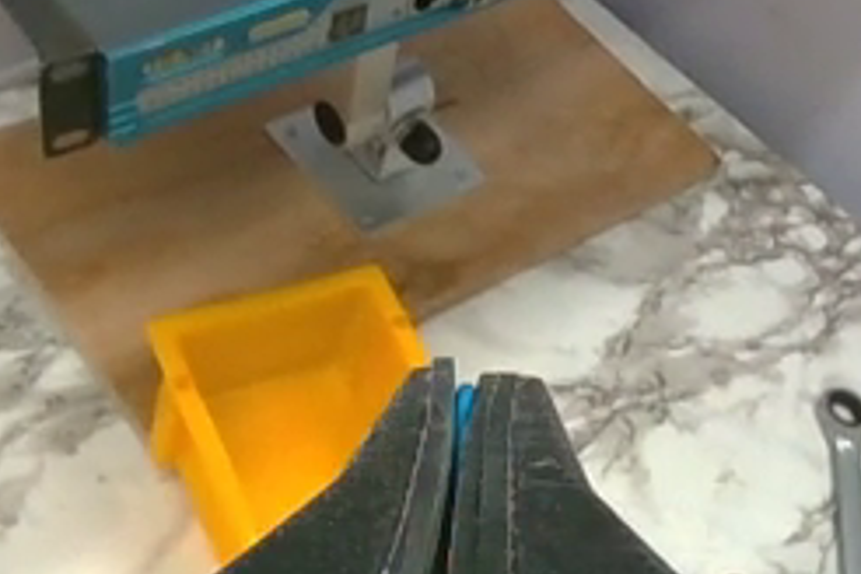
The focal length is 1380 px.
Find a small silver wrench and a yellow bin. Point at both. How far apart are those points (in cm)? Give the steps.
Small silver wrench: at (845, 418), depth ≈ 82.1 cm
Yellow bin: at (285, 376), depth ≈ 71.0 cm
Difference in the image plane ≈ 31.7 cm
Depth difference = 82.1 - 71.0 = 11.1 cm
Distance = √(difference in the image plane² + depth difference²) = √(31.7² + 11.1²) = 33.6 cm
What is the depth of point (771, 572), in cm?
73.9
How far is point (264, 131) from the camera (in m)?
0.827
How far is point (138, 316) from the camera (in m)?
0.713
